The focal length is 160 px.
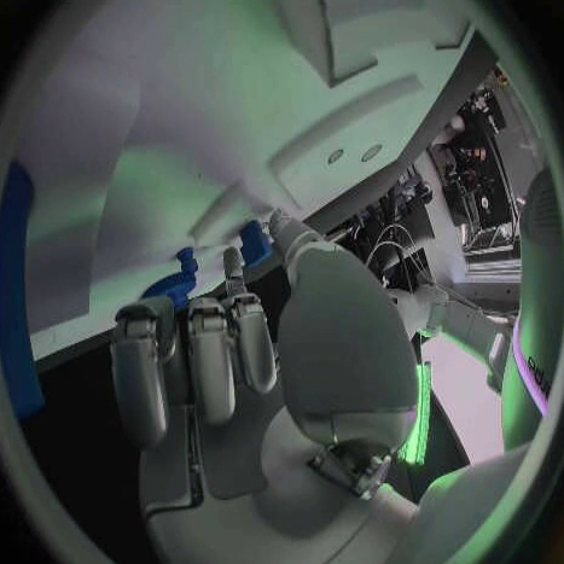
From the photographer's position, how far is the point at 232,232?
126 mm

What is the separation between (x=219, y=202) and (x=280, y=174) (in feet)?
0.129

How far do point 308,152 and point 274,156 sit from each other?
0.064ft

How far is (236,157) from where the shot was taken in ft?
0.224

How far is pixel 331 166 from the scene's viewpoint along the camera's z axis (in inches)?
4.33

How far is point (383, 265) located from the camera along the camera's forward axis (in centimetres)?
132.3

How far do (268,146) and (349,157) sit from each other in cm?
7.4

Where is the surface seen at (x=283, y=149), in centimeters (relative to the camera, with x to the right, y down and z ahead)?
(0.1, -6.0, 8.0)

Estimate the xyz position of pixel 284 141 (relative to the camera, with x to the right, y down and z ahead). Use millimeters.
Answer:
(2, -60, 75)

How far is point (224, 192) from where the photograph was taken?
86mm

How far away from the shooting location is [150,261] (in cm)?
9.4

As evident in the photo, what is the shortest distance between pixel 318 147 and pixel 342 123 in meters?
0.018

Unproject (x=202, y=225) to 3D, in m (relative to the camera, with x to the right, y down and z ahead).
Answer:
(-0.052, -0.030, 0.097)

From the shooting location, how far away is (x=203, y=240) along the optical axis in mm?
106

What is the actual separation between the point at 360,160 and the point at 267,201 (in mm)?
90

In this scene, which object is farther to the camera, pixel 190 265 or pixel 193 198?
pixel 190 265

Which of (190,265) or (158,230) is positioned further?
(190,265)

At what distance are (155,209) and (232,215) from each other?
0.051 m

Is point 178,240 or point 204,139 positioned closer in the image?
point 204,139

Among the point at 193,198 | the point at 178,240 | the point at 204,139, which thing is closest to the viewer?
the point at 204,139

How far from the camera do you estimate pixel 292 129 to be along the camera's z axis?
0.070m

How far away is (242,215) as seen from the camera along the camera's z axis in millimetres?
113

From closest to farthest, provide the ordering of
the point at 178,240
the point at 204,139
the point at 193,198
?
the point at 204,139, the point at 193,198, the point at 178,240
